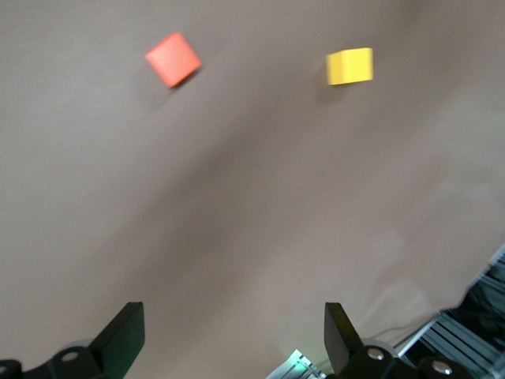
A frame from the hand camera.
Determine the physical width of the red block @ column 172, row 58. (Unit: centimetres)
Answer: 5.6 centimetres
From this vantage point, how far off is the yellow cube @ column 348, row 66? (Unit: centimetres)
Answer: 49.5 centimetres
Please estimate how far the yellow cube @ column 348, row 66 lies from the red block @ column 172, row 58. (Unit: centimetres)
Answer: 27.8 centimetres
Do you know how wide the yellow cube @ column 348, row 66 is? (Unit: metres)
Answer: 0.051 metres
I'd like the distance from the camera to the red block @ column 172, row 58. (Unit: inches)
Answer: 15.9 inches
